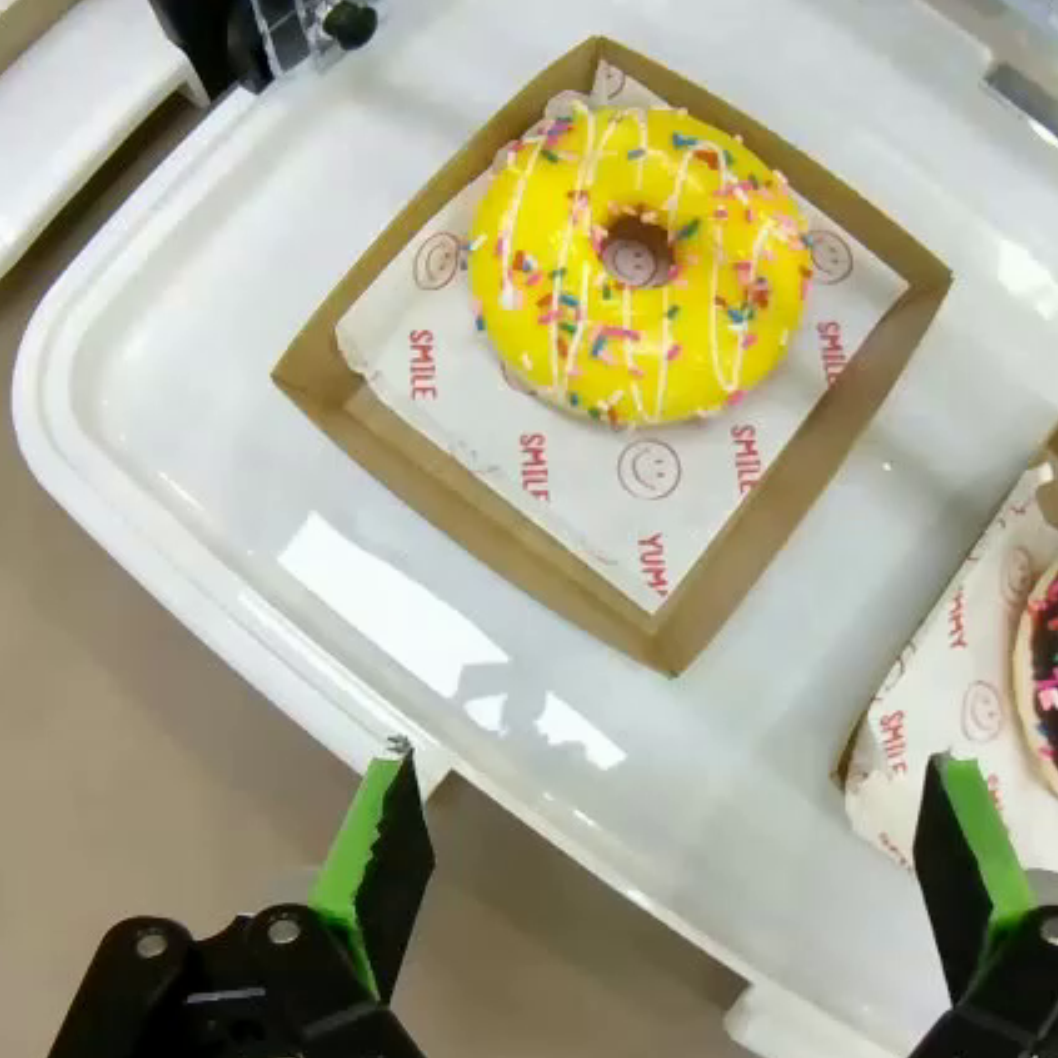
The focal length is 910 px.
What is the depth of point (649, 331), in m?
0.227
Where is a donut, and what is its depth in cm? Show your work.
Pixel: (636, 248)
Edges: (470, 256), (807, 275)
Apparent size = √((807 - 470)² + (275 - 256)²) = 338 px
Physical size ≈ 9.0 cm
Depth = focal length · physical size / apparent size = 910 · 9.0 / 338 = 24.2 cm
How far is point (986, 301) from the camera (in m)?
0.278
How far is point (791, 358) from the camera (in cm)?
26.2
